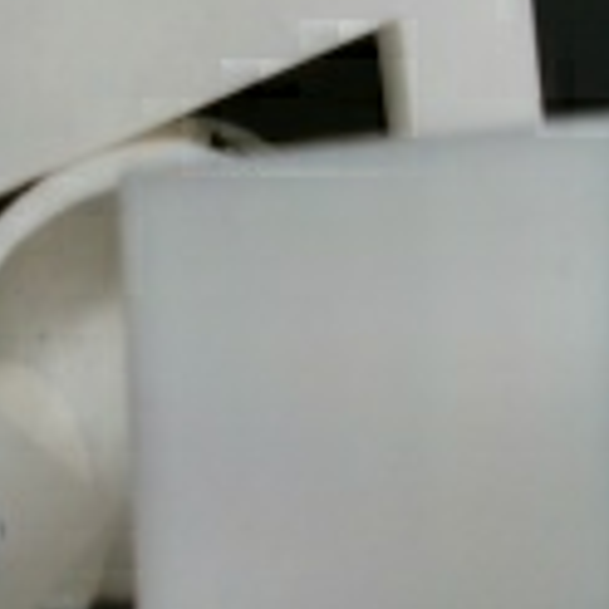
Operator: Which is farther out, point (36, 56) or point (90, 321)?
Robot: point (90, 321)
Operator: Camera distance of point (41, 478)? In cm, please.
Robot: 13.1 centimetres
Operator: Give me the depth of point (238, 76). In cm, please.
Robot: 12.3 centimetres
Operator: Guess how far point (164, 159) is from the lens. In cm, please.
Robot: 12.6 centimetres
